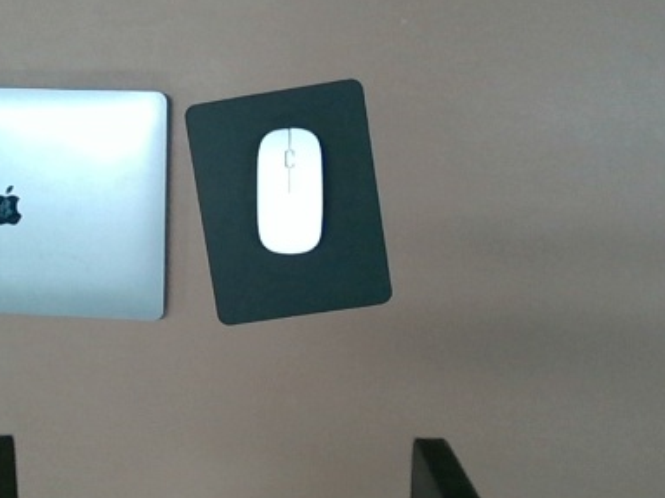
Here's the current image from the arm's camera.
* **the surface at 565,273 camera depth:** 64.7 cm.
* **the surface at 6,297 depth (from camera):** 60.9 cm.
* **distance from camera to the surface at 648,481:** 68.1 cm.
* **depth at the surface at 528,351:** 65.6 cm.
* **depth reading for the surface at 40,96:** 58.3 cm.
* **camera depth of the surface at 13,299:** 61.0 cm.
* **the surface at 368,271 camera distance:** 63.5 cm.
